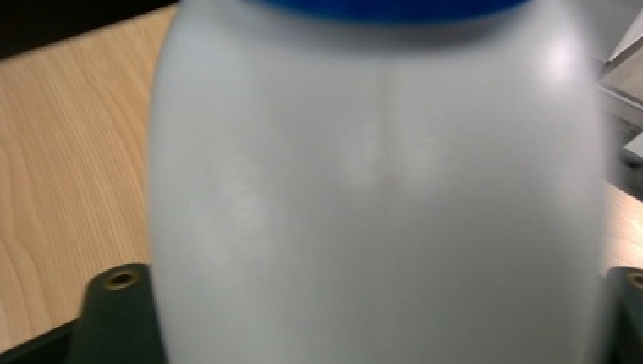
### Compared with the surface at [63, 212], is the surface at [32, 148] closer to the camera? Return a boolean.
False

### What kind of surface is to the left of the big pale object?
A light wood-grain surface is to the left of it.

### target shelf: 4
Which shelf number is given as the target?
The target shelf is number 4.

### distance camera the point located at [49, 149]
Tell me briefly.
The point located at [49, 149] sits about 12.4 inches away.

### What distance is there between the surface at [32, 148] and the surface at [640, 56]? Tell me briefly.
I'd say 67.7 inches.

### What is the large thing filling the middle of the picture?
A whitish plastic bottle or jar

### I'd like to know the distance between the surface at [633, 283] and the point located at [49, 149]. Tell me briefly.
Estimated: 15.2 inches.

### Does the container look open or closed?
It looks closed, with a blue lid on top.

